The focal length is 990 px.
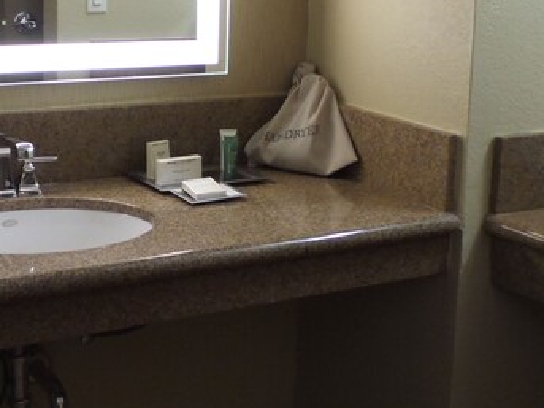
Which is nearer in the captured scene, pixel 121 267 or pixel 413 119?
pixel 121 267

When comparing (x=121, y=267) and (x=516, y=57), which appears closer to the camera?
(x=121, y=267)

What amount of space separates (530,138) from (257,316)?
76 cm

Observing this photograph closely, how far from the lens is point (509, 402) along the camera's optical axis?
2.04 meters

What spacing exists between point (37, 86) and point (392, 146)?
726 mm

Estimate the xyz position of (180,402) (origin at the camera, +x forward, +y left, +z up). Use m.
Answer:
(2.26, 0.21, -0.44)

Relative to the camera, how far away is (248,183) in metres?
2.06

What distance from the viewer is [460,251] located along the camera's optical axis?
1905 millimetres

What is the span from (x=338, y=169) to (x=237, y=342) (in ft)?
1.59

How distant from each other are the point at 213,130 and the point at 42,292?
0.78 m

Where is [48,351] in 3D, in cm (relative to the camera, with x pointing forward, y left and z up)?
(206, 46, -30)

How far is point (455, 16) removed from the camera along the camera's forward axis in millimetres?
1821

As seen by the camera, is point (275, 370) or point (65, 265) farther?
point (275, 370)

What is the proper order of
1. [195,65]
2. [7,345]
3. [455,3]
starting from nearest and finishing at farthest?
[7,345], [455,3], [195,65]

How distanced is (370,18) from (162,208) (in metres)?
0.59

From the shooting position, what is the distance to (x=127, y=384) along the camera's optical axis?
217 centimetres

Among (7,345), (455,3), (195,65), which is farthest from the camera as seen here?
(195,65)

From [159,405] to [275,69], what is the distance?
79cm

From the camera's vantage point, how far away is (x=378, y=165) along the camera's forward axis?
6.78 feet

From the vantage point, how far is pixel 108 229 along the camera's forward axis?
6.16 feet

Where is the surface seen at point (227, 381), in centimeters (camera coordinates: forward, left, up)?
(232, 10, -40)

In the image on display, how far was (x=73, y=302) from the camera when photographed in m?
1.54

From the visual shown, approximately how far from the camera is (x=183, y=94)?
2.14 m
